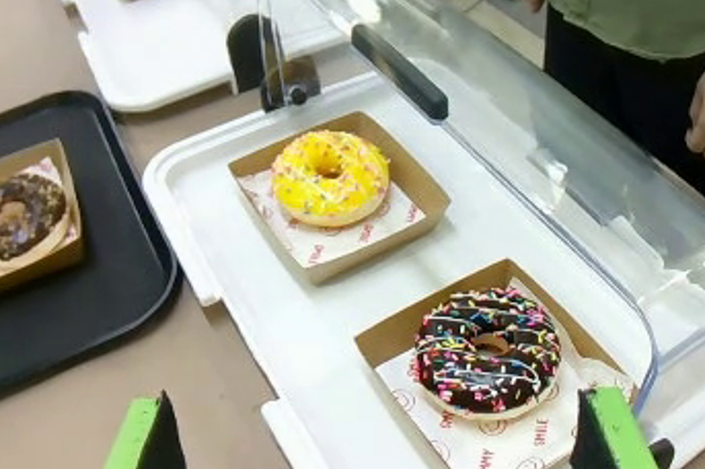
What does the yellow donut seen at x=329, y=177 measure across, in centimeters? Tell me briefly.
The width across the yellow donut seen at x=329, y=177 works out to 8.9 cm.
